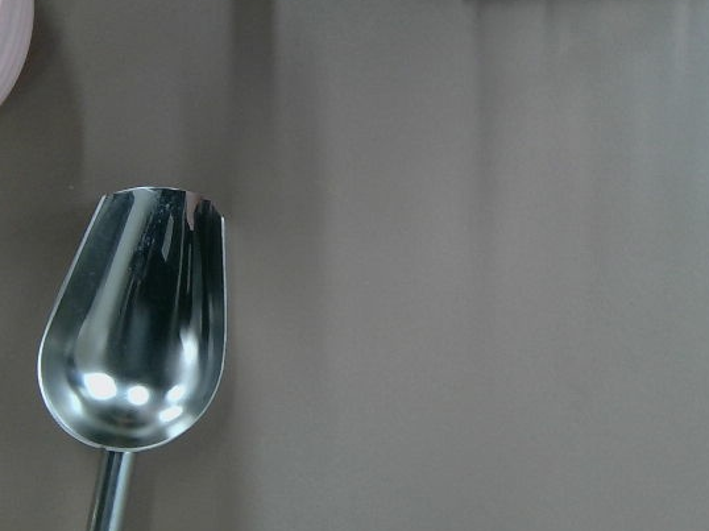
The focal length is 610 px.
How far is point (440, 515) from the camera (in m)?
0.38
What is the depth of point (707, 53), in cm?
37.7
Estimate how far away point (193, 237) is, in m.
0.35
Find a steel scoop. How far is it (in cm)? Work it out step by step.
Pixel: (133, 344)
Endpoints: (38, 359), (202, 414)
Size in pixels = √((202 - 38)² + (414 - 359)²) = 173 px
Physical size ≈ 9.1 cm
Depth = focal length × physical size / size in pixels = 610 × 9.1 / 173 = 32.1 cm
